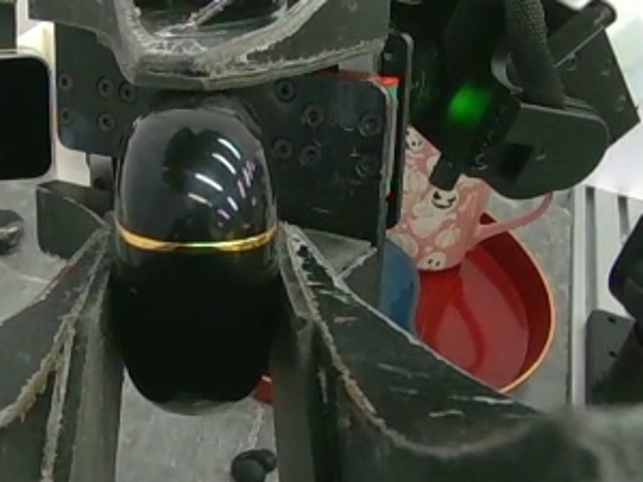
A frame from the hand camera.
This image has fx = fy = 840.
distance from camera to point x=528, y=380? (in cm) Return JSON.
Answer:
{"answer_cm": 59.5}
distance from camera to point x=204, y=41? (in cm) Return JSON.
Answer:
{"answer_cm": 13.4}
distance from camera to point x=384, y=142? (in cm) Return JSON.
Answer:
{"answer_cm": 19.7}
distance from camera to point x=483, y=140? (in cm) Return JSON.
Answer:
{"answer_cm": 30.6}
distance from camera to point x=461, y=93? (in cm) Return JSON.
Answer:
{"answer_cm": 30.6}
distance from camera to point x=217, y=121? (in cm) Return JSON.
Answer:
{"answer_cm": 11.9}
